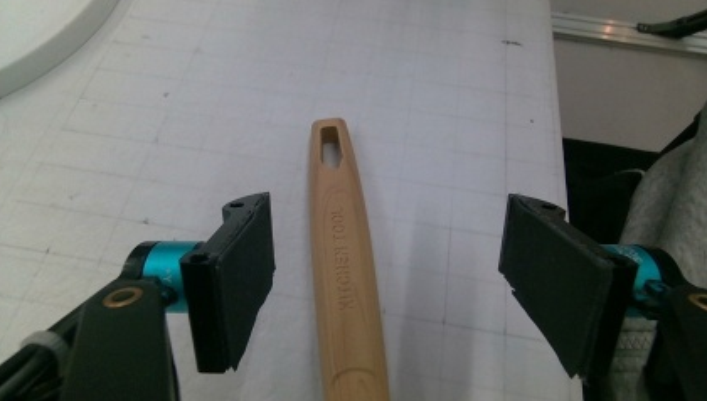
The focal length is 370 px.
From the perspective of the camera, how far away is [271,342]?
0.139 m

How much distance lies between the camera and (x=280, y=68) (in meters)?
0.193

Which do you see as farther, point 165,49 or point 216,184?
point 165,49

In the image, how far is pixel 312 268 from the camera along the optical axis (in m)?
0.150

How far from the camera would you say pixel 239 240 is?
0.078m

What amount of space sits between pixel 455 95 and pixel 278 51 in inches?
3.82

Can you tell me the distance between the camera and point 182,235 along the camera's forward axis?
0.155m

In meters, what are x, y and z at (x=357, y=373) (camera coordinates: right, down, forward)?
(0.001, 0.055, 0.117)

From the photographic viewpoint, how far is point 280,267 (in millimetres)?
150

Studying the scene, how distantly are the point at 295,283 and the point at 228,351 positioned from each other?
7.7 cm

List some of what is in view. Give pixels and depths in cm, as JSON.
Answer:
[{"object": "light wooden handle", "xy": [349, 277], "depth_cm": 13.1}]

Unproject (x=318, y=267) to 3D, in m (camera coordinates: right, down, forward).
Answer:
(-0.013, 0.025, 0.135)

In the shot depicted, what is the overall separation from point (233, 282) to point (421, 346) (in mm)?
91

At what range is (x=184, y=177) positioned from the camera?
166 mm

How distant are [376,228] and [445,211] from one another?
3.2 cm

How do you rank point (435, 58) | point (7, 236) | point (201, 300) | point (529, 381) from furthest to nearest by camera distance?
1. point (435, 58)
2. point (7, 236)
3. point (529, 381)
4. point (201, 300)

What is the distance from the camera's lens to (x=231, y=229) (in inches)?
3.18

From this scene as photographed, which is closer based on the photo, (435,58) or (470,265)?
(470,265)
